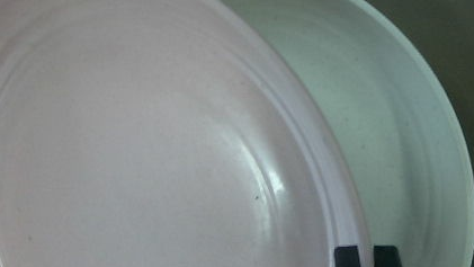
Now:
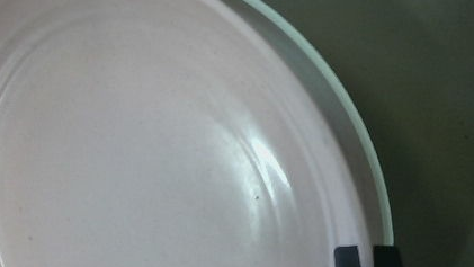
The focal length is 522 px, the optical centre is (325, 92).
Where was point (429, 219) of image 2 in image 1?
out of view
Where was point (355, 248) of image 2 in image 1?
on the gripper
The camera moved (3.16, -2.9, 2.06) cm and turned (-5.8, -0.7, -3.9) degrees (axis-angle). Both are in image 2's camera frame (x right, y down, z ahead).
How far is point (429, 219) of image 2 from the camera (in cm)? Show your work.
Same point in image 1: out of view, so can't triangulate
Estimated depth ≈ 19.5 cm
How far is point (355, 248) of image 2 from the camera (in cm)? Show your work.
Same point in image 1: it moves with the camera, so can't triangulate
Estimated depth ≈ 15.5 cm
